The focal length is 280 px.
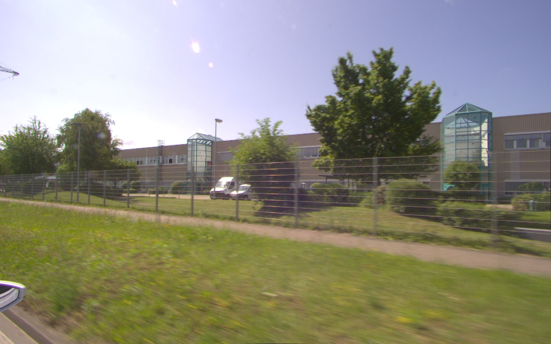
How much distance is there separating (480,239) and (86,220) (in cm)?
1182

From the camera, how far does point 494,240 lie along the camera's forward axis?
19.8 feet

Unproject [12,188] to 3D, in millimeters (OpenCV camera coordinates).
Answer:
(-24358, 998, 26061)

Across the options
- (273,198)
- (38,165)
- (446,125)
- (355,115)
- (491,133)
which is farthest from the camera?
(446,125)

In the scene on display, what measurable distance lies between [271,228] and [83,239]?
4911 mm

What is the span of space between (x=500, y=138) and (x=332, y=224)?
37.4m

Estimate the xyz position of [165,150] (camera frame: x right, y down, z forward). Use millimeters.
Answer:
(-24758, -5808, 63346)

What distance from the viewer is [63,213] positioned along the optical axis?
11.2 m

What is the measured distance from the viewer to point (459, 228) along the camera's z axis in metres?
8.17

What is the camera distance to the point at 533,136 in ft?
109

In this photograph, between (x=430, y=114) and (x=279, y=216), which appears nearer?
(x=279, y=216)

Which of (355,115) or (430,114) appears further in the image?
(430,114)

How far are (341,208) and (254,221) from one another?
11.0ft

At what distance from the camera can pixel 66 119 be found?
29.4m

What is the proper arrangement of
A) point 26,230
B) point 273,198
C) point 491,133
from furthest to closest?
point 491,133, point 273,198, point 26,230

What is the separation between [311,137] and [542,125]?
2863 cm

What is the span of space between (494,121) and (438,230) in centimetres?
3624

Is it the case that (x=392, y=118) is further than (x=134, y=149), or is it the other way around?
(x=134, y=149)

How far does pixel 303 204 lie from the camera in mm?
11911

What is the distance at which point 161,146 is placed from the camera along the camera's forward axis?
6364cm

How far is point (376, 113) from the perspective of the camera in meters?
14.4

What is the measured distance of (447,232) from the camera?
7.35 meters

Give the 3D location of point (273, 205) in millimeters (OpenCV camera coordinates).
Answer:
(-76, 1090, 11262)
